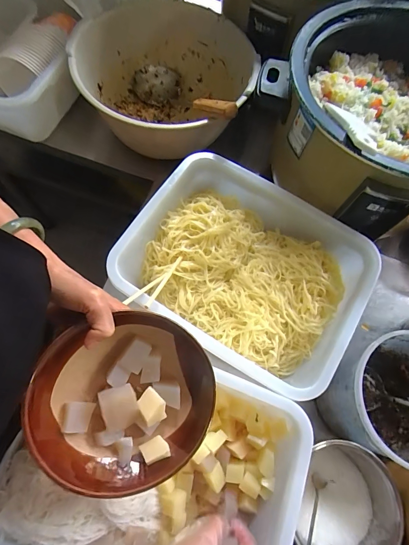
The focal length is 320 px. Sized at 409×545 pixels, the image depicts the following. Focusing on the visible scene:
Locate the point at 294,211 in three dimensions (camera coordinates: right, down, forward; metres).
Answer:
(0.142, -0.097, 0.515)

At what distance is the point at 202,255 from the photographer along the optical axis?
497 millimetres

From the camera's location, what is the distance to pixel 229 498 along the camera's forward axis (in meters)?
0.417

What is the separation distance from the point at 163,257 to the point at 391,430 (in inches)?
16.05

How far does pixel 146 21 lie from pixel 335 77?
15.95 inches

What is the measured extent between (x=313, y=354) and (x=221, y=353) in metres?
0.148

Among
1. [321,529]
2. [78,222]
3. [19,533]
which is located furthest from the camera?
[78,222]

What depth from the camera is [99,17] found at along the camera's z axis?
2.010 ft

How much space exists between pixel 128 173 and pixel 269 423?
51.5cm

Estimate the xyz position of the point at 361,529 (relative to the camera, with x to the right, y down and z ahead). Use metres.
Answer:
(0.198, 0.324, 0.409)

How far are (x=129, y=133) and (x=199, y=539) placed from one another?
581 millimetres

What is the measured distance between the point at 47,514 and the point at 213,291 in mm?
329

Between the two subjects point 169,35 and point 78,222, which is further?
point 78,222

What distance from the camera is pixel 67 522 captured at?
0.353m

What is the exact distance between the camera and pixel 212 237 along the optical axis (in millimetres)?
497

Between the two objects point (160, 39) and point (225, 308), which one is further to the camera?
point (160, 39)

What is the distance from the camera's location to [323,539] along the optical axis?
1.319 ft

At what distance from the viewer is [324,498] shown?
0.436 meters

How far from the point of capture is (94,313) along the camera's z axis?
0.296 m

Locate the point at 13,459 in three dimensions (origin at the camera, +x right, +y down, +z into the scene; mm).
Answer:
(-211, 207, 358)

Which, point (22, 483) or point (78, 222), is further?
point (78, 222)

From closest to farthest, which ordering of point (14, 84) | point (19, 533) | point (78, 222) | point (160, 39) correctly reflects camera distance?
point (19, 533), point (14, 84), point (160, 39), point (78, 222)

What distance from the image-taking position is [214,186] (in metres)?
0.539
